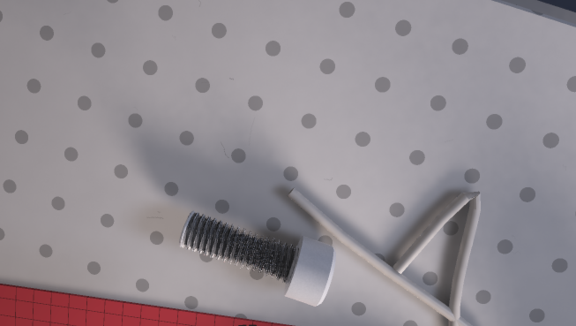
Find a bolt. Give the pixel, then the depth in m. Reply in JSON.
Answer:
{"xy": [289, 263], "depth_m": 0.215}

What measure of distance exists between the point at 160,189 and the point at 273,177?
63 mm

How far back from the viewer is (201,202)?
23.6 cm

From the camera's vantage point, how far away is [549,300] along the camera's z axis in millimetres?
237

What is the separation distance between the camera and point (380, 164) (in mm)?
228

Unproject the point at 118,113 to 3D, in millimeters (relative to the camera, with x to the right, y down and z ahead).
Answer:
(-91, -27, 230)

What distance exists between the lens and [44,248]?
24.5 cm

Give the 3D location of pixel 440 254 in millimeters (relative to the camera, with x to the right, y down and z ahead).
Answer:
(81, 48, 235)

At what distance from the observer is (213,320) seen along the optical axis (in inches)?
9.67

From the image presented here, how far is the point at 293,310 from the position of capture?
24.4cm

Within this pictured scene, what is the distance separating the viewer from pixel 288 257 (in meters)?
0.217

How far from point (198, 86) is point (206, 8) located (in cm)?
4.0

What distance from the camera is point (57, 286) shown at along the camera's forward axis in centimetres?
24.9
